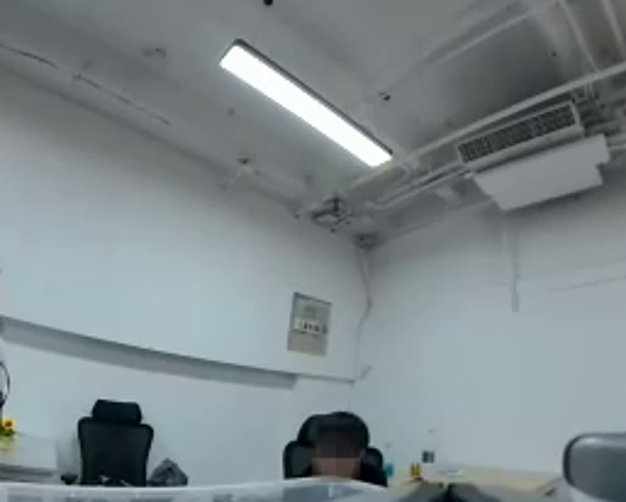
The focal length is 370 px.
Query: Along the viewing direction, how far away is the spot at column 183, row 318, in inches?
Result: The depth is 113.4 inches.
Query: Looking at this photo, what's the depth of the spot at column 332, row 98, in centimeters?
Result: It's roughly 271.4 centimeters from the lens.
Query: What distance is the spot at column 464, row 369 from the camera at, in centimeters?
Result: Estimated at 261.9 centimeters.
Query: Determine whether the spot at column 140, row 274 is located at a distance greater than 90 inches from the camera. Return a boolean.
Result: true
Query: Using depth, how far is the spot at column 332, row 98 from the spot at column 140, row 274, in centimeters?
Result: Around 188.9 centimeters.
